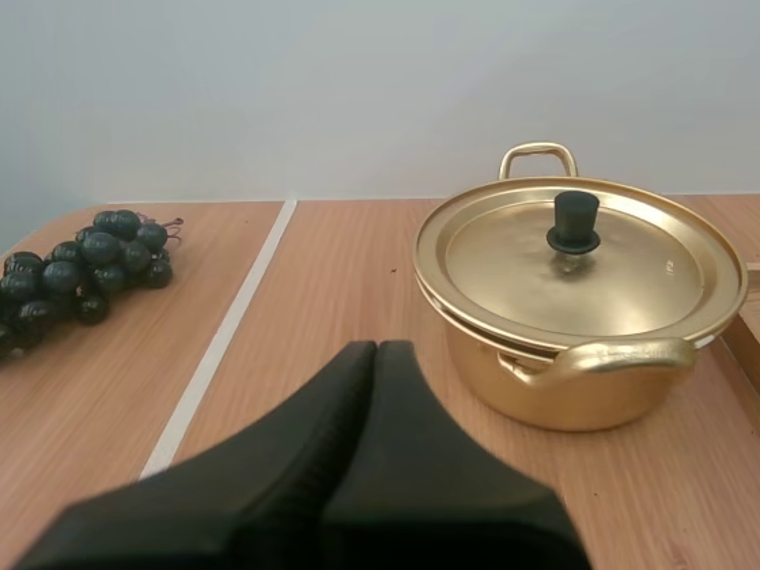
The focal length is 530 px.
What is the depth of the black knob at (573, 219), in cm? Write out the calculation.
True span ≈ 3.3 cm
Edges: (573, 191), (573, 253)
Apparent span = 253 - 191 = 62 px
Depth = focal length × true span / apparent span = 530 × 3.3 / 62 = 28.2 cm
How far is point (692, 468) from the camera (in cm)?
25.2
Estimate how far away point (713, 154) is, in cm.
46.9
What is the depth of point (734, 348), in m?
0.316
